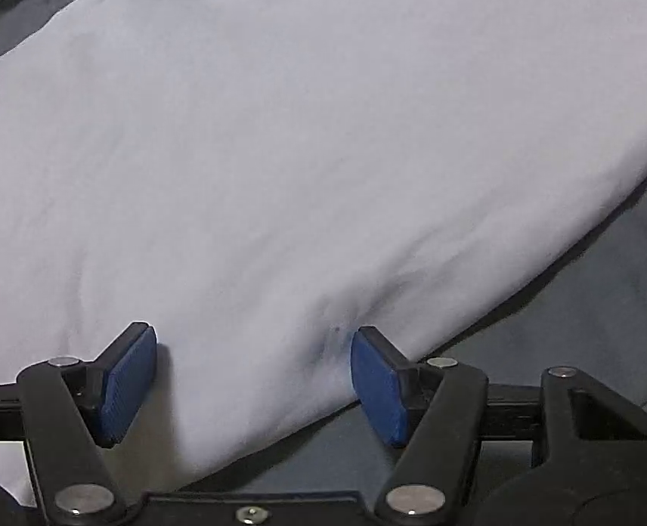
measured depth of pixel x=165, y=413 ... 6.1 inches
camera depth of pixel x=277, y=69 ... 10.2 inches
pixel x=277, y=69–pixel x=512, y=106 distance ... 4.4 inches
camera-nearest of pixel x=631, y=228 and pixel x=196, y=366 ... pixel x=196, y=366
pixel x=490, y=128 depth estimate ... 8.6 inches
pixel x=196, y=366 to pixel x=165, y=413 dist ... 0.7 inches
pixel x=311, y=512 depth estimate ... 2.6 inches
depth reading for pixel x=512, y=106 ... 8.9 inches
